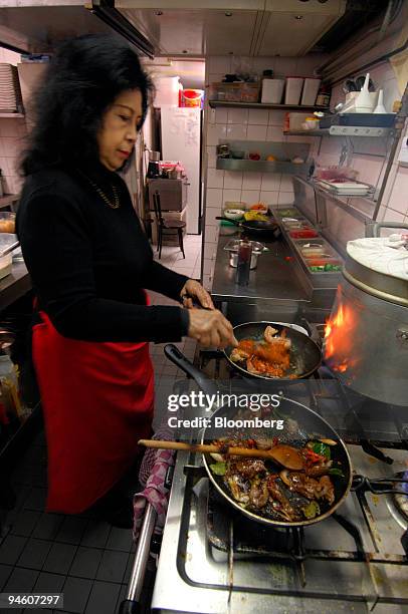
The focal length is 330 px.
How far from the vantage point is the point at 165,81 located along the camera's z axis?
17.2 feet

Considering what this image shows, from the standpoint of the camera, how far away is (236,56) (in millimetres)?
2809

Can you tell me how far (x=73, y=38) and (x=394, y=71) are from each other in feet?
4.36

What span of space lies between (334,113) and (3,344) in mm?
2134

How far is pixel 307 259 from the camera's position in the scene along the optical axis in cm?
181

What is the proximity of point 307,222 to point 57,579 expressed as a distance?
2570mm

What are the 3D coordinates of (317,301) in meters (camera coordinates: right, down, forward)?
(0.54, -0.03, 1.59)

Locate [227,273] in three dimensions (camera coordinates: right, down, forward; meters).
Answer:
(0.14, -0.20, 2.00)

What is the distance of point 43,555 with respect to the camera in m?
1.39

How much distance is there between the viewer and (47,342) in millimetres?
1114

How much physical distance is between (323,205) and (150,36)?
1.64 meters

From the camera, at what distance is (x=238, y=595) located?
0.57m

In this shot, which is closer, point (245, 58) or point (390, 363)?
point (390, 363)

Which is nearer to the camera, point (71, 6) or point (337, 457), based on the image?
point (337, 457)

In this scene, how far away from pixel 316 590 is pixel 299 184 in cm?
289

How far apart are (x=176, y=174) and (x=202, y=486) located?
4966 mm

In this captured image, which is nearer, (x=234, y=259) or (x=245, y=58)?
(x=234, y=259)

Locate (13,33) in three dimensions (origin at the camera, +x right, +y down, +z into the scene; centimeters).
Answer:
(-142, -204, 246)

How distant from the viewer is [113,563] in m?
1.38

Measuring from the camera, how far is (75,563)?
1368 millimetres

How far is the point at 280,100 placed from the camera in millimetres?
2719

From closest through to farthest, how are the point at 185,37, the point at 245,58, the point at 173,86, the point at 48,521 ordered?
the point at 48,521
the point at 185,37
the point at 245,58
the point at 173,86

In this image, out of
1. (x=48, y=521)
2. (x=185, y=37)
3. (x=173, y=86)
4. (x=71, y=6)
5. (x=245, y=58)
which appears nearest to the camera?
(x=48, y=521)
